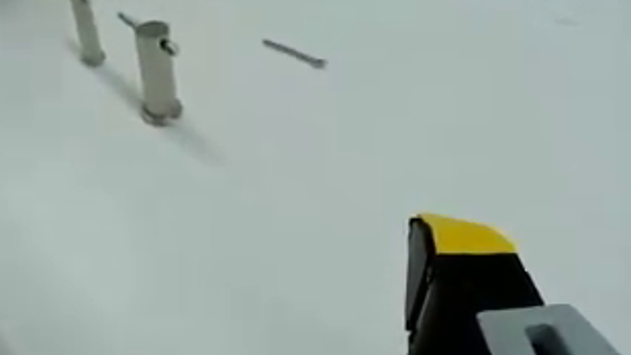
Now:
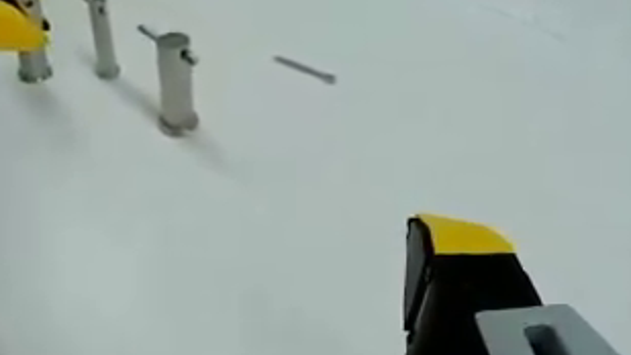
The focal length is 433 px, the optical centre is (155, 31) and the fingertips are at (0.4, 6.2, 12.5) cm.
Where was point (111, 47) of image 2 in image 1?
[95, 34]
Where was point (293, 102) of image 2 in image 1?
[281, 89]
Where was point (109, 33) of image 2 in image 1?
[91, 20]
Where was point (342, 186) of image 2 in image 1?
[329, 180]
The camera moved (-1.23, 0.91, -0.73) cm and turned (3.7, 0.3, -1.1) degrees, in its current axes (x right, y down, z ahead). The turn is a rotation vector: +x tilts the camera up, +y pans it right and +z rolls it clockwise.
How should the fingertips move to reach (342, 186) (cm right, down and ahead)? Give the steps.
Match in image 1: (329, 180)
Lens distortion: too large to triangulate
Estimated depth ≈ 21.7 cm
Right of the camera ≈ 10.5 cm
Down from the camera ≈ 8.8 cm
From the fingertips = (right, down, depth) - fingertips = (10.5, 8.8, 21.7) - (0.4, 6.2, 12.5) = (10.1, 2.6, 9.2) cm
Between the fingers? no
